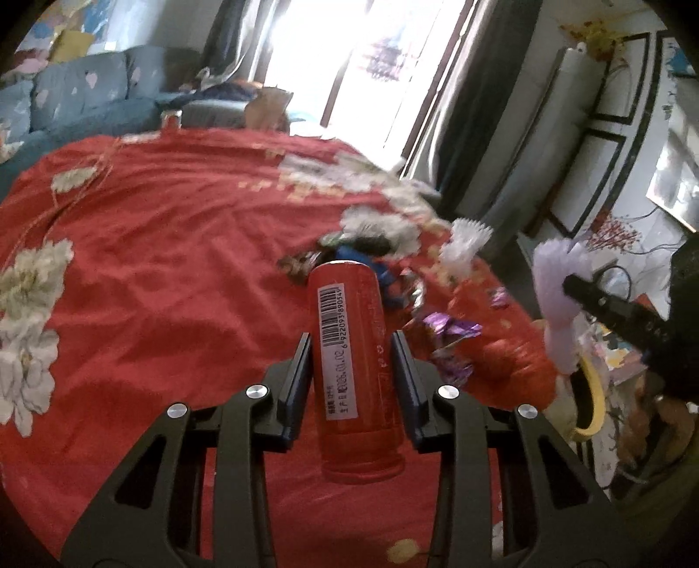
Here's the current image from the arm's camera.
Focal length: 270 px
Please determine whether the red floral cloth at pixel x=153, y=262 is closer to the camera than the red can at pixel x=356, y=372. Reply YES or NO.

NO.

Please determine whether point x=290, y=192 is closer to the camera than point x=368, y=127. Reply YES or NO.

YES.

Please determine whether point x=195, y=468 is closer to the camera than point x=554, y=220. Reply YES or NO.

YES.

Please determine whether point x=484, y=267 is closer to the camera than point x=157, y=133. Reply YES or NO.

YES.

